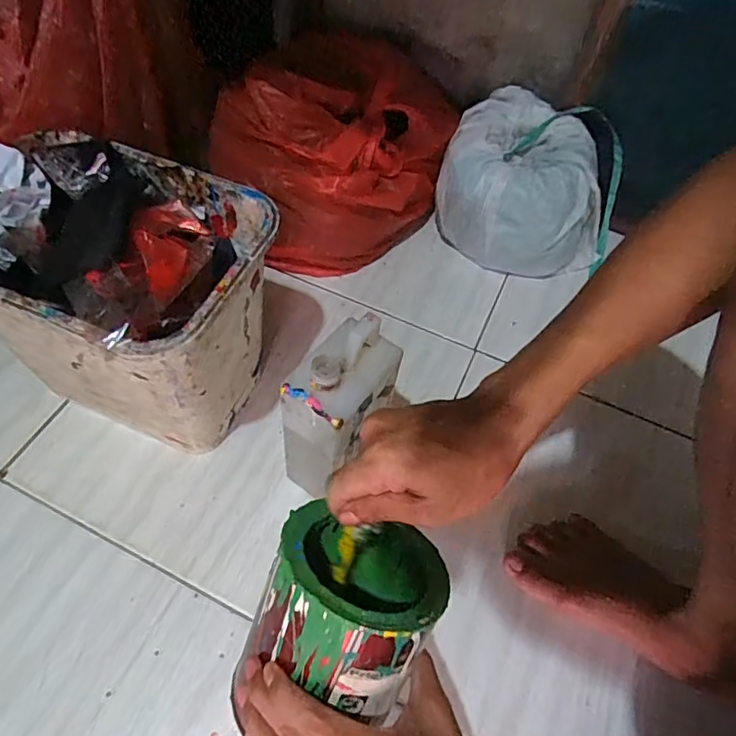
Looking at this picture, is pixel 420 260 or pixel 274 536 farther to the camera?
pixel 420 260

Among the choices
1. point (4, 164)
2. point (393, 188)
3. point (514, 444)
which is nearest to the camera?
point (514, 444)

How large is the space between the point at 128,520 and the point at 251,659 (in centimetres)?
27.2

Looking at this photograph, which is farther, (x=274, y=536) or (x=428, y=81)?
(x=428, y=81)

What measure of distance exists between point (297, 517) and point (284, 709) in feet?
0.34

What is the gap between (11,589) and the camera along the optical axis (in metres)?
0.49

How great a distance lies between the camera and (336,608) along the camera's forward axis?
0.29 metres

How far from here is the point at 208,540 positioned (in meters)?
0.53

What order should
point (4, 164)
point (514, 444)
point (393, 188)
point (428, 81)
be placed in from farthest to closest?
point (428, 81) → point (393, 188) → point (4, 164) → point (514, 444)

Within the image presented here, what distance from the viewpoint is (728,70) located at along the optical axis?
2.241 ft

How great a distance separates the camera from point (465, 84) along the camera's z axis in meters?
0.89

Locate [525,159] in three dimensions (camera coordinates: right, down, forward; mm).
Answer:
(211, -280, 720)

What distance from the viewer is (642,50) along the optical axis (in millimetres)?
678

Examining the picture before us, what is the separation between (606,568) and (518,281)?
0.40m

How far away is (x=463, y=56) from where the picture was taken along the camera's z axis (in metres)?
0.85

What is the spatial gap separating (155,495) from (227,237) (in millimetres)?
276

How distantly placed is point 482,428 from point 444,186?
19.39 inches

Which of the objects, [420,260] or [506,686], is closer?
[506,686]

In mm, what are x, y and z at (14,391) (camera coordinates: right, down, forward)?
(-400, 26, 590)

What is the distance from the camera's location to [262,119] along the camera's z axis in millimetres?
654

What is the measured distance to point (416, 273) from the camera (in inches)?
30.34

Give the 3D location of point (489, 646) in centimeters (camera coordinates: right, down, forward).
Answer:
(11.4, 26.2, 50.8)

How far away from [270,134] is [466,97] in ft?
1.38
